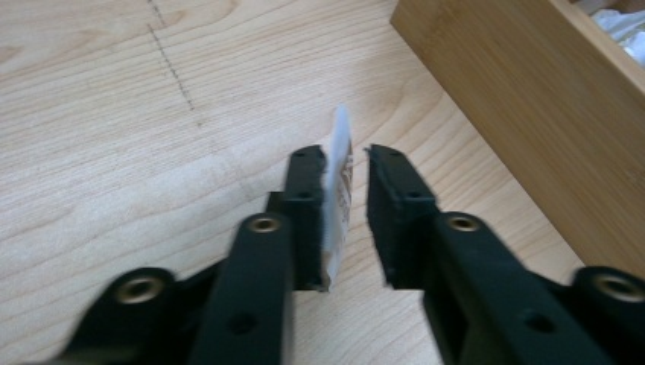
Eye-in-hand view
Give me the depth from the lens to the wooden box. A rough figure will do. Somewhere near 0.16 m.
